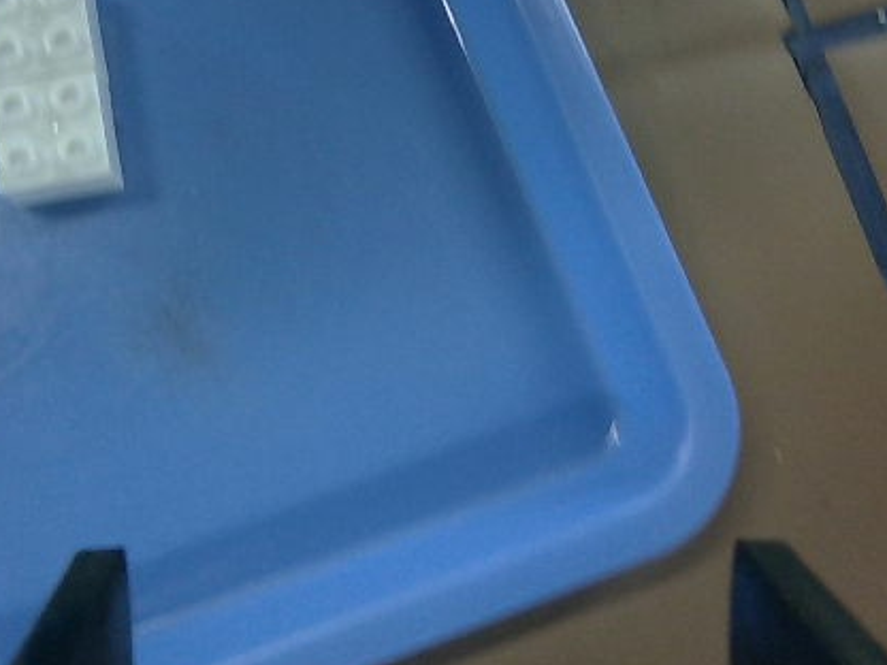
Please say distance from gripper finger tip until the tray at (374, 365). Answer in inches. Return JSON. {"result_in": 5.1}
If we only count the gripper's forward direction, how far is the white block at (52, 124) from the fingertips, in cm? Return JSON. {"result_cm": 12.9}
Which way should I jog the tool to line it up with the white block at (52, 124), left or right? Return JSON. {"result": "left"}
